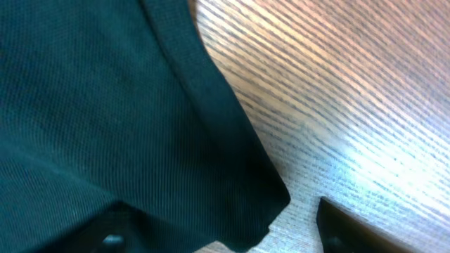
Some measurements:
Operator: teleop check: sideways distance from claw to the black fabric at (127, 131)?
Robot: left: 3.7 cm
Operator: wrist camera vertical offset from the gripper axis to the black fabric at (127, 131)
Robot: up: 3.2 cm
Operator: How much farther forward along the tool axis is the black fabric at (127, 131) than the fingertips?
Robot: 0.8 cm
